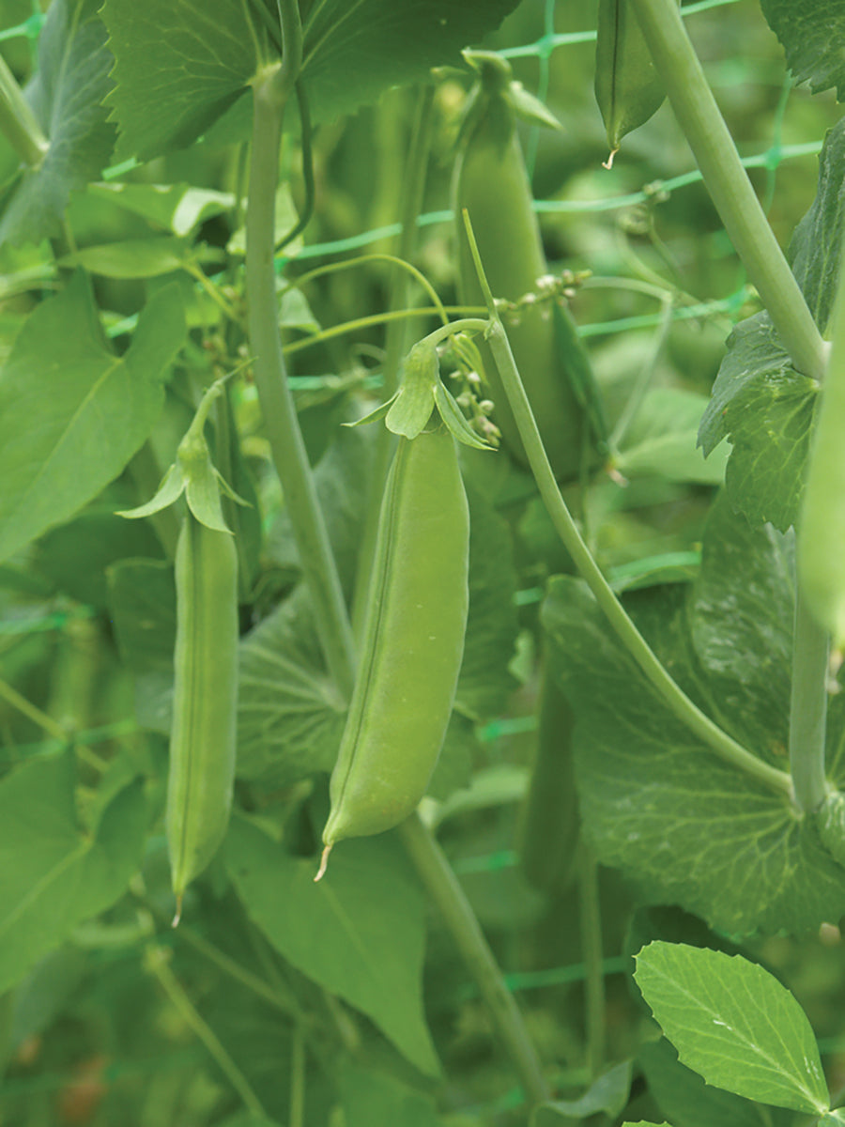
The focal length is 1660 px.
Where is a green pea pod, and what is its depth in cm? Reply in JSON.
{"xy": [407, 641], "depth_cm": 25.2}
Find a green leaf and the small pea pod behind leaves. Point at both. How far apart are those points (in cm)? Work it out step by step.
Green leaf: pixel (344, 925), depth: about 32.8 cm
Small pea pod behind leaves: pixel (517, 274), depth: about 33.1 cm
Difference in the image plane: about 13.4 cm
Depth difference = 33.1 - 32.8 = 0.3 cm
Total distance = sqrt(difference in the image plane^2 + depth difference^2) = sqrt(13.4^2 + 0.3^2) = 13.4 cm
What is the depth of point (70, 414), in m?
0.305
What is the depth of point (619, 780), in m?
0.313
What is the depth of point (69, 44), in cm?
31.2
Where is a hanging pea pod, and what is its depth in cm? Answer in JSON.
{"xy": [198, 660], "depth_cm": 27.6}
